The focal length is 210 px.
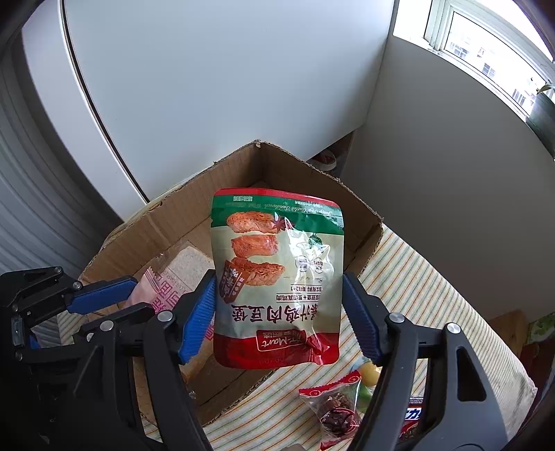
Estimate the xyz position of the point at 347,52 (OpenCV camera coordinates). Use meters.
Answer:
(0.134, -0.326, 0.307)

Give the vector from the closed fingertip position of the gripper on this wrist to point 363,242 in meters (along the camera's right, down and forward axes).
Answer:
(0.083, -0.013, 0.073)

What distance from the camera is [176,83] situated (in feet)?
0.552

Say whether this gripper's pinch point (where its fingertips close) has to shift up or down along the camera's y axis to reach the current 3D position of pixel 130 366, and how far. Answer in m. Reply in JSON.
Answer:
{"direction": "down", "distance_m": 0.025}

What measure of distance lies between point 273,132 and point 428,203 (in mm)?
551

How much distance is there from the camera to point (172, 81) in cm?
16.3

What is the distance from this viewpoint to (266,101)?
0.912 feet

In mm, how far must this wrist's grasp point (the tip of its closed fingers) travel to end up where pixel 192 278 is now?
81

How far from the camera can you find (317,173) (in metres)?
0.205

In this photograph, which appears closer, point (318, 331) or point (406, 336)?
point (406, 336)

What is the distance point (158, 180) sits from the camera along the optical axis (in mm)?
232

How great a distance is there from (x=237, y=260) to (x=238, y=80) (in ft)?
0.748

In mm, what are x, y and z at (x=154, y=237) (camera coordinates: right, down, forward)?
(-127, 19, 193)

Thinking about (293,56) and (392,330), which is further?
(293,56)

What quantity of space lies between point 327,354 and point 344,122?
1.766 feet

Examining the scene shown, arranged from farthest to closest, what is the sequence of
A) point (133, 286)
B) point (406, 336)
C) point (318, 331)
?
1. point (133, 286)
2. point (318, 331)
3. point (406, 336)

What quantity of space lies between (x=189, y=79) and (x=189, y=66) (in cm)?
1.6

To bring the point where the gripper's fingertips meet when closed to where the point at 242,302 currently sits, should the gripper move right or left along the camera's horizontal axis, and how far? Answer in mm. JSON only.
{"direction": "left", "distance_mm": 18}

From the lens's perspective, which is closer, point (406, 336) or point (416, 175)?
point (406, 336)

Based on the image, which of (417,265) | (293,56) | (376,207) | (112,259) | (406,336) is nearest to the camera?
(406,336)

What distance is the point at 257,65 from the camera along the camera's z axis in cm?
22.1

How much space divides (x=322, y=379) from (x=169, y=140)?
295 millimetres

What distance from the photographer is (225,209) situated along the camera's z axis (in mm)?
105

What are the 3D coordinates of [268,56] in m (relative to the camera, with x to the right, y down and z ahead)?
(-0.013, -0.213, 0.220)

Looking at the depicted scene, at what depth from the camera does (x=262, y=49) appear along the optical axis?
0.678 ft

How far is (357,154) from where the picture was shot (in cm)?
68.7

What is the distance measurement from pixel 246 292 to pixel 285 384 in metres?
0.130
